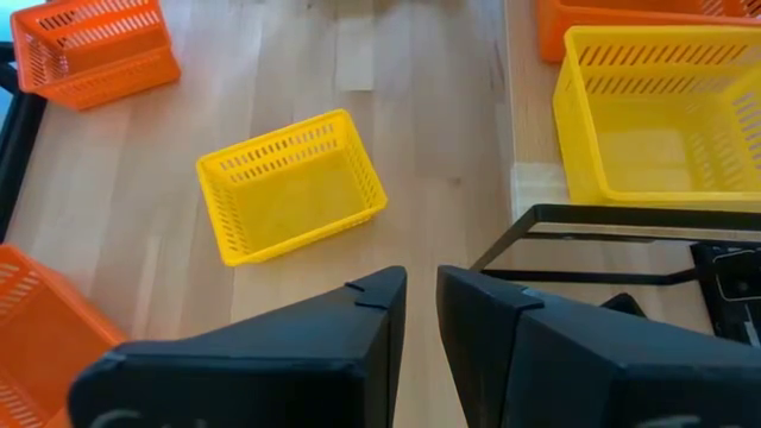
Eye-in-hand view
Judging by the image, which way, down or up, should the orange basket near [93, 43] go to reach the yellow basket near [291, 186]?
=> down
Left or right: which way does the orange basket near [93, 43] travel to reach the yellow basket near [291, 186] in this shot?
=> right
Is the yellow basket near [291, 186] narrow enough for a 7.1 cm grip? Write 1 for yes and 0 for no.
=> 0
